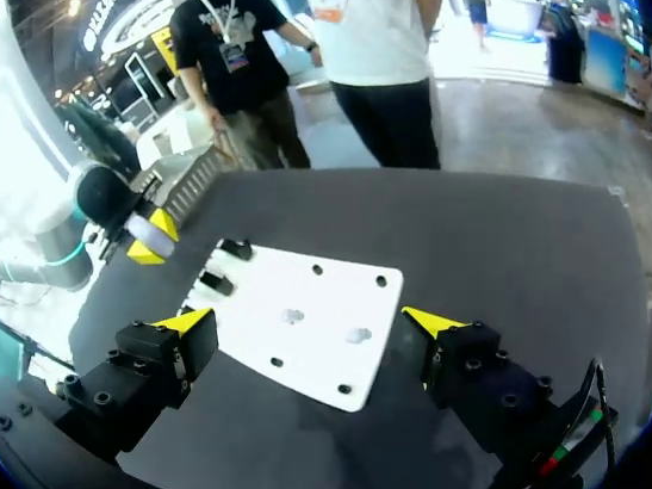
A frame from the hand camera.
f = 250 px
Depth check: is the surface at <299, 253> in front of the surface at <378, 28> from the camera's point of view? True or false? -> true
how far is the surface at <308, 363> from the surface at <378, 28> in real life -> 72.1cm
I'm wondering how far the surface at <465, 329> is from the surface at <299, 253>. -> 28.0cm
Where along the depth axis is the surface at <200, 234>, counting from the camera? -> 44.7cm
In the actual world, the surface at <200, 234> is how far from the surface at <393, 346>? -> 39.5cm
